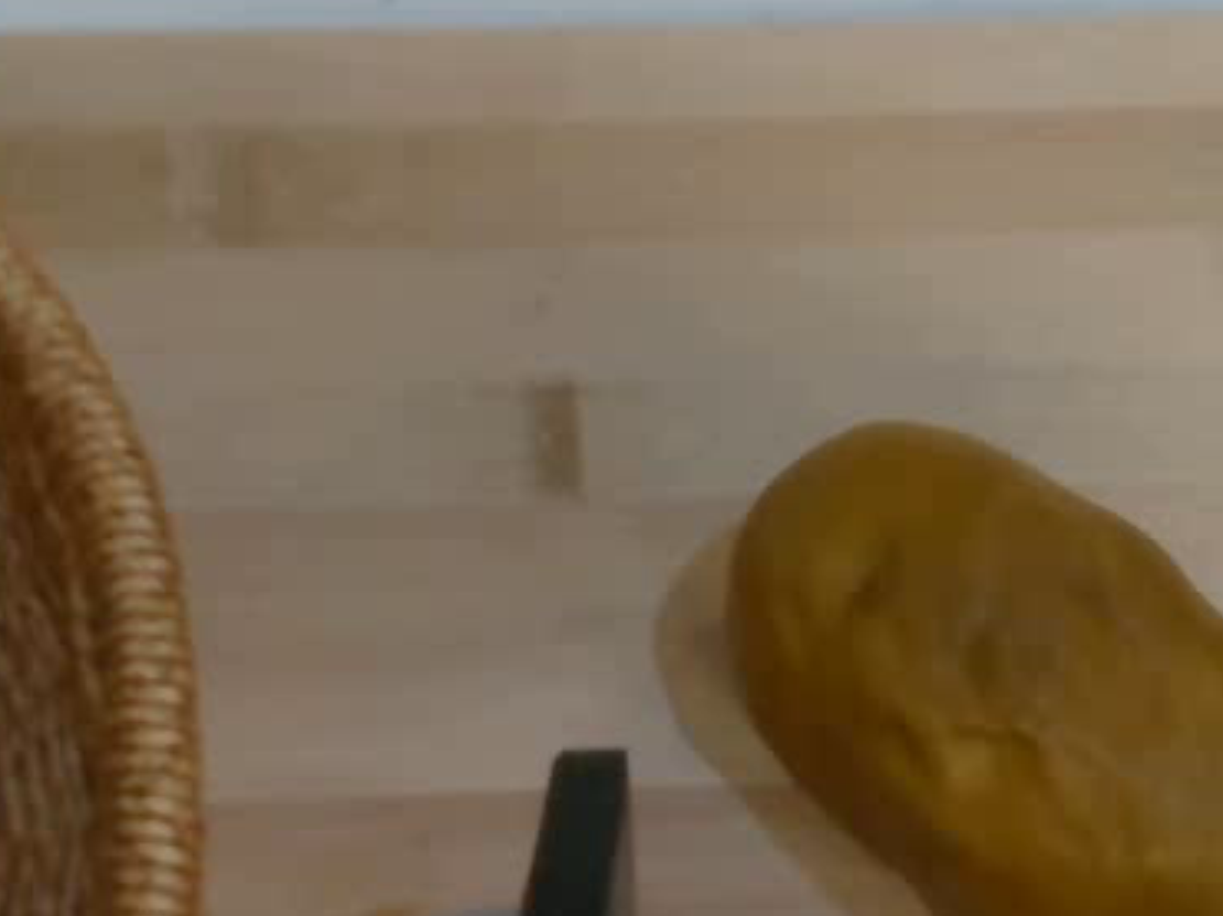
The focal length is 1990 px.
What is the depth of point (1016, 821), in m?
0.260
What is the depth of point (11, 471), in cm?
28.2
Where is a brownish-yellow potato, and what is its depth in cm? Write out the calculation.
Position in the image: (993, 676)
Edges: (890, 860), (1168, 559)
Size in the image = sqrt((1168 - 890)^2 + (860 - 559)^2) = 410 px
Physical size: about 5.6 cm
Distance from the camera = focal length * physical size / size in the image = 1990 * 5.6 / 410 = 27.2 cm
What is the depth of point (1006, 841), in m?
0.260
